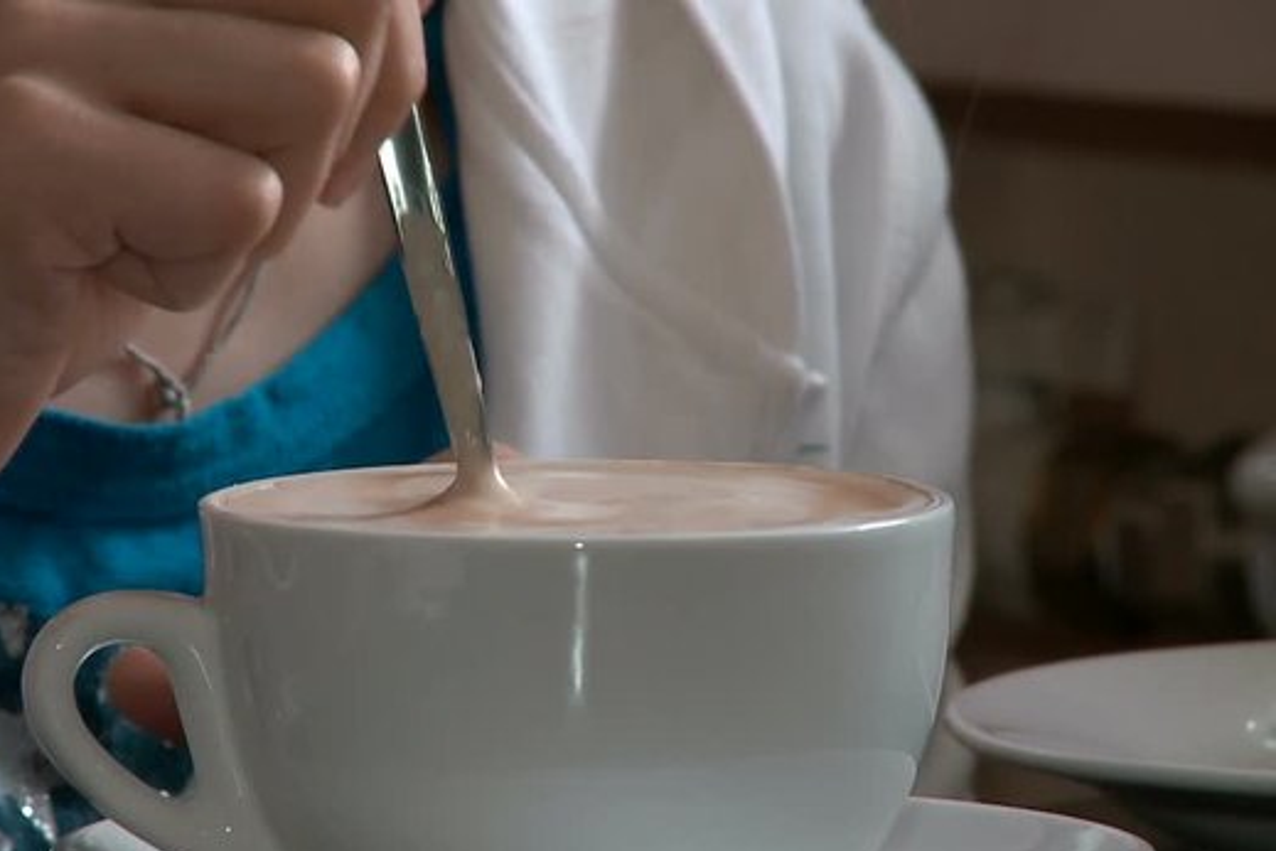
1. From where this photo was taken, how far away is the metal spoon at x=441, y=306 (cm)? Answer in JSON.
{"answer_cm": 51.2}
